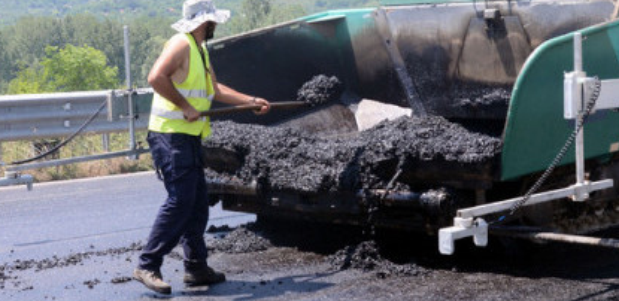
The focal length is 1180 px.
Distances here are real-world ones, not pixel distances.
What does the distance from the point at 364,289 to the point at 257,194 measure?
1.17 m

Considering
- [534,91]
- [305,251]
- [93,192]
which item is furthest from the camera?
[93,192]

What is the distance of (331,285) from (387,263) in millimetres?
469

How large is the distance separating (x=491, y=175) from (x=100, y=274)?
2.13 metres

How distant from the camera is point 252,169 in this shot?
263 inches

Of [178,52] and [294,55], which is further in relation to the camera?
[294,55]

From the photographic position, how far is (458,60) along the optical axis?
6876 millimetres

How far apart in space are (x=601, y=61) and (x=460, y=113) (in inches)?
48.9

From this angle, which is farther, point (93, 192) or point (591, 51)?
point (93, 192)

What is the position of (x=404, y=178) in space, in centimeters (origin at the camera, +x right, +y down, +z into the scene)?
(50, 14, 611)

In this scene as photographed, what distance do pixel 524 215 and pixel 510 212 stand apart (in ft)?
0.60

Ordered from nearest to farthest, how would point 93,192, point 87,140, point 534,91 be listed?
1. point 534,91
2. point 93,192
3. point 87,140

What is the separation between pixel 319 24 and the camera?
24.4 feet

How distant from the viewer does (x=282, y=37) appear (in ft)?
24.7

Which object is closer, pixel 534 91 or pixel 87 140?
pixel 534 91

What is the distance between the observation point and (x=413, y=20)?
7060 millimetres

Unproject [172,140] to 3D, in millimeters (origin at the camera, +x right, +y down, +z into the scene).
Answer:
(-693, -51, 5998)

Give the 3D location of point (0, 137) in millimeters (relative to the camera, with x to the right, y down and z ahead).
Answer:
(-2697, -115, 10427)

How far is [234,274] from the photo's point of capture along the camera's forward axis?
20.5 feet

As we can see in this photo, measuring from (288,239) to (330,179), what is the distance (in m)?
0.99

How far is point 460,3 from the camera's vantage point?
7.05 m

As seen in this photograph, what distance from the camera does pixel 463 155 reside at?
5799 millimetres

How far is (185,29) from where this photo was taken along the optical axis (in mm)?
6044
